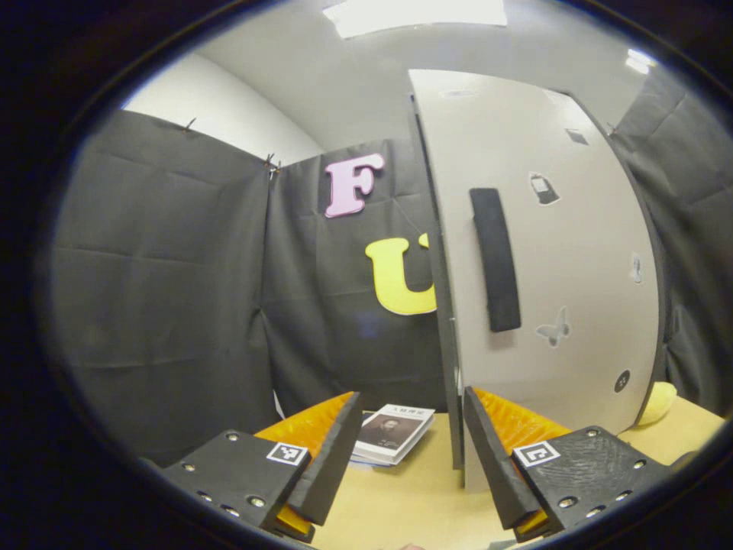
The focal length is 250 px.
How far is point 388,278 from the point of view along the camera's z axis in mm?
951

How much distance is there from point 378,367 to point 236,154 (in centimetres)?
139.5

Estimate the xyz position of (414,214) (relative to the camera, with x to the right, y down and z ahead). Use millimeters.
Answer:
(195, -288, 970)

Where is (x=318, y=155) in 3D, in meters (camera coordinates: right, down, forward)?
(-0.301, -0.761, 1.219)

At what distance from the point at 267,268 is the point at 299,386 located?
2.117 feet

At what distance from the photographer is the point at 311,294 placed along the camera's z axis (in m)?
1.049

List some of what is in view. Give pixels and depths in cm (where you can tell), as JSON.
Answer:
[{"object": "book", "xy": [392, 431], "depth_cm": 54.9}, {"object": "black vertical handle", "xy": [495, 260]}, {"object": "wooden table", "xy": [414, 497]}]

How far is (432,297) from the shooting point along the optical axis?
0.868 meters

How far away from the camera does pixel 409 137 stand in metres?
1.064

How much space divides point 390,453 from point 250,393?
681 millimetres

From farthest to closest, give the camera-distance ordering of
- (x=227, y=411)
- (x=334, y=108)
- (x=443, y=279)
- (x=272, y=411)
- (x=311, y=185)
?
(x=334, y=108) > (x=311, y=185) > (x=272, y=411) > (x=227, y=411) > (x=443, y=279)

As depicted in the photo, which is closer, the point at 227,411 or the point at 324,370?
the point at 227,411

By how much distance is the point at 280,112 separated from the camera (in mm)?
1847

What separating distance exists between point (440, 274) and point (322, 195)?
0.974m

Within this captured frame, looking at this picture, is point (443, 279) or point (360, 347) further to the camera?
point (360, 347)

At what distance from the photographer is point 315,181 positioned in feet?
3.839

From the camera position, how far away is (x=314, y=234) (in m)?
1.111

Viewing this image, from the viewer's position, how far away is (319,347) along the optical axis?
1006 mm
